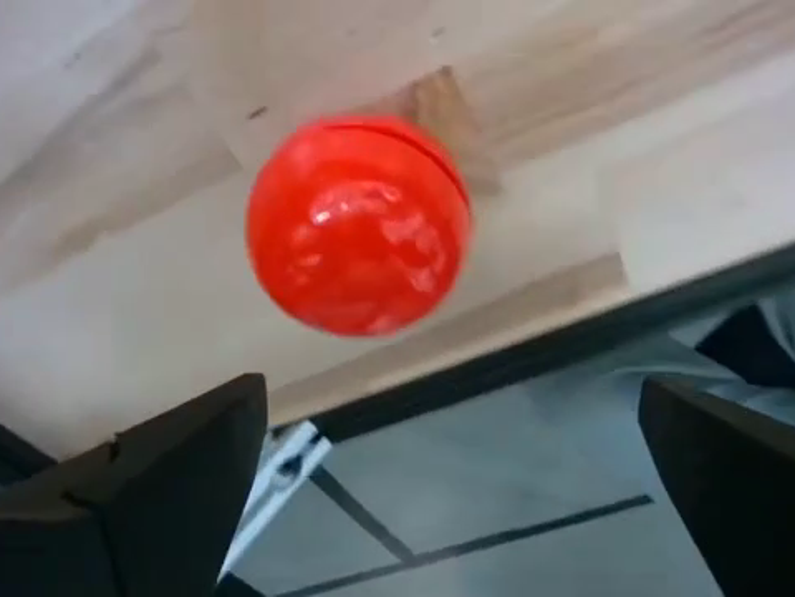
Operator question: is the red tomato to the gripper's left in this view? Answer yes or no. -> yes
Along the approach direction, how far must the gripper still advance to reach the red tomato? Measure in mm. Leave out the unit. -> 24
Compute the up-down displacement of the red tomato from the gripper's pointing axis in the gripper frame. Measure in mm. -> 31 up
